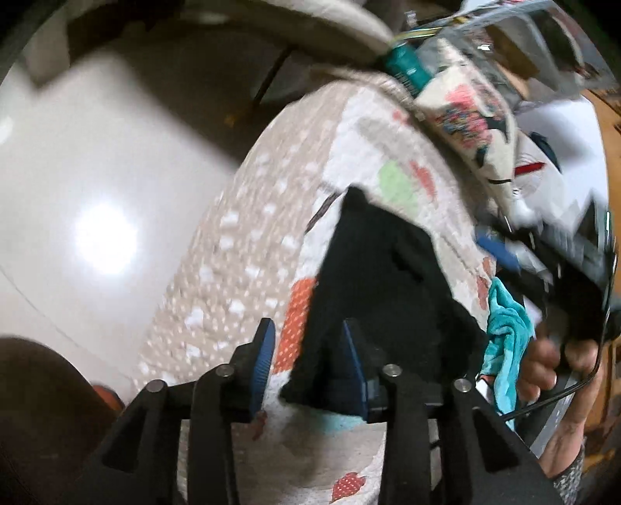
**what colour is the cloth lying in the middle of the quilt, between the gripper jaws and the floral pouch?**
the cloth is black.

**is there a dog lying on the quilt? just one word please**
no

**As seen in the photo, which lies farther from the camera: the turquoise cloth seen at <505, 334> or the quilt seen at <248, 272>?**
the turquoise cloth

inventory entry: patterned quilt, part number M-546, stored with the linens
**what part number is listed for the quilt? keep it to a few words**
part number M-546

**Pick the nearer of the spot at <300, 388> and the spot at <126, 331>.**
the spot at <300, 388>

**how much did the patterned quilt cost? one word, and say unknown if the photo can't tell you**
unknown

